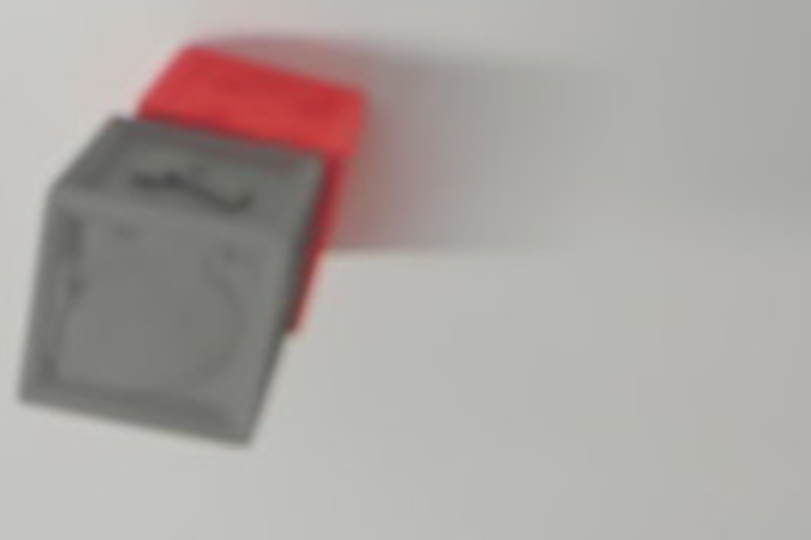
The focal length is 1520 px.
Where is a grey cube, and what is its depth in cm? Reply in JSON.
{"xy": [173, 227], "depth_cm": 34.1}
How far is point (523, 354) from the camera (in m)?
0.464
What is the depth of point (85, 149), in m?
0.359
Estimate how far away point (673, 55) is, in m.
0.434
